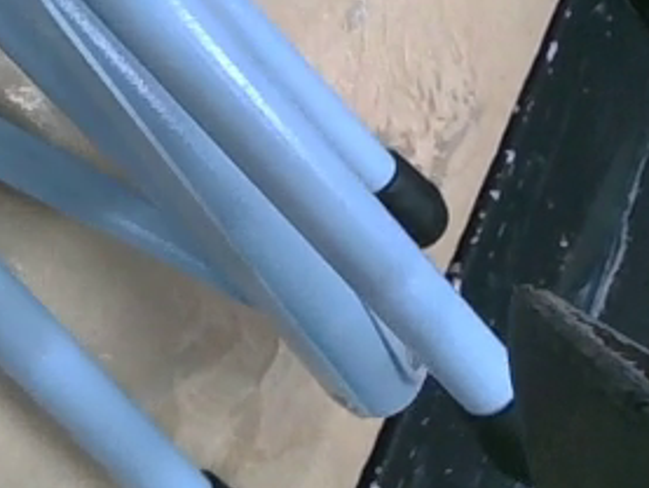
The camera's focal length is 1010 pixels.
1. Say whether the point at (200, 19) sits closer to the lens than the point at (55, 158) does.
A. No B. Yes
B. Yes
2. How far back from the lens is the point at (631, 484)?
A. 0.22 m B. 0.10 m
B. 0.10 m
3. How much distance separates the camera from the point at (179, 34)?
A. 0.23 m B. 0.14 m
B. 0.14 m
4. Report the depth value at the point at (544, 477).
A. 0.03 m B. 0.06 m C. 0.01 m D. 0.13 m
D. 0.13 m
